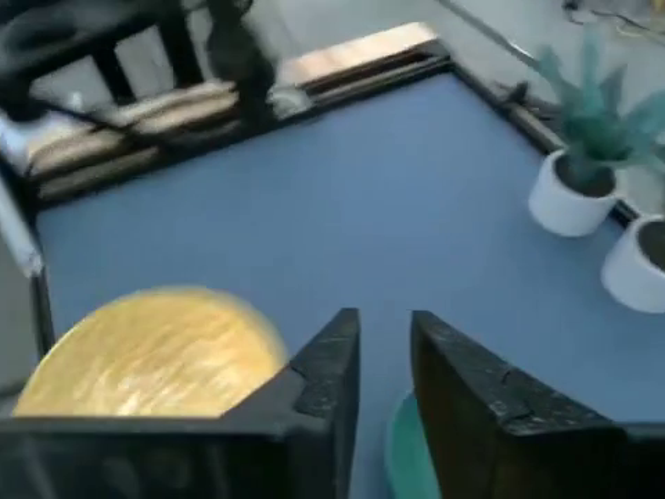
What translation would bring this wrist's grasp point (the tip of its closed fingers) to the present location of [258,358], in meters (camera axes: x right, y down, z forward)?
(-0.054, 0.041, 0.139)

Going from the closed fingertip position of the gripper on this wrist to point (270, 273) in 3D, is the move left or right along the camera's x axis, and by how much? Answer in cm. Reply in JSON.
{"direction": "left", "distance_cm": 9.5}

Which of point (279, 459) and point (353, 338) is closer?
point (279, 459)

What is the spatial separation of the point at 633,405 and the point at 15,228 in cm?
79.2

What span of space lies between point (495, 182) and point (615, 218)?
176mm

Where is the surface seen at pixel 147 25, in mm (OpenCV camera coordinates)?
(-371, -450, 904)

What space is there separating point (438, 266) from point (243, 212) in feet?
0.964

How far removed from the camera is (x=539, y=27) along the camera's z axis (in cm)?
264.8

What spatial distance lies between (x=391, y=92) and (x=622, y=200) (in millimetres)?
434

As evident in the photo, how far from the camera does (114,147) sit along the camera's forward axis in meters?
0.738

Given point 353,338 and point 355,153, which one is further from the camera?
point 355,153

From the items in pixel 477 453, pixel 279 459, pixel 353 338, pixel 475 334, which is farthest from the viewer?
pixel 475 334

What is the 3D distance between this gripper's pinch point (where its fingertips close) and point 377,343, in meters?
0.434

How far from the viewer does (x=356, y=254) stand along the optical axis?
0.613m

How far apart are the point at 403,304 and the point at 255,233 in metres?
0.234

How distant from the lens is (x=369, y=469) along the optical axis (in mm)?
447

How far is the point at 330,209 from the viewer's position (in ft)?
2.180

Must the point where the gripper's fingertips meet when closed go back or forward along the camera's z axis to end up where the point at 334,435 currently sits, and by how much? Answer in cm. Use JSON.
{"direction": "back", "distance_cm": 4.9}

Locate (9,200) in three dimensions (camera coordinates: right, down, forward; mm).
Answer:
(-441, -67, 617)

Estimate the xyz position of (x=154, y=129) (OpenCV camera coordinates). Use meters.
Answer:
(-0.286, -0.193, 0.725)

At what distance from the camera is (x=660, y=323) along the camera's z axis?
0.532 meters

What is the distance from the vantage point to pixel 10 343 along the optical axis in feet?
4.386

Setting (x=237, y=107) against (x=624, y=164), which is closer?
(x=624, y=164)

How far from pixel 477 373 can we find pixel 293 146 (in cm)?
71.6

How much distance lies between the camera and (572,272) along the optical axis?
0.583 meters

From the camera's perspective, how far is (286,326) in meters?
0.551

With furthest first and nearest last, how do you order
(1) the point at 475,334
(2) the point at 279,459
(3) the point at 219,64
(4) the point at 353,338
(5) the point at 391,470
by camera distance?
(3) the point at 219,64, (1) the point at 475,334, (5) the point at 391,470, (4) the point at 353,338, (2) the point at 279,459
